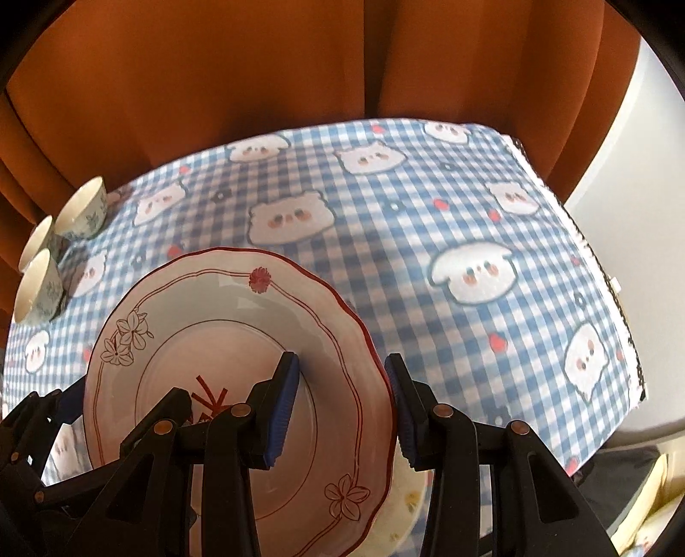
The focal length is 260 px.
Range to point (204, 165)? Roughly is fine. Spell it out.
Thirty-six centimetres
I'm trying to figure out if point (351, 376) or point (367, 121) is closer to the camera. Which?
Point (351, 376)
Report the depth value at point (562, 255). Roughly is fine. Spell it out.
Twenty-eight centimetres
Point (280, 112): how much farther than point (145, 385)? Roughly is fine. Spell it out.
Twenty-three centimetres
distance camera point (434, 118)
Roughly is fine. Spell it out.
Forty-one centimetres
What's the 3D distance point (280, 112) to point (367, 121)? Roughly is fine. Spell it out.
Fifteen centimetres
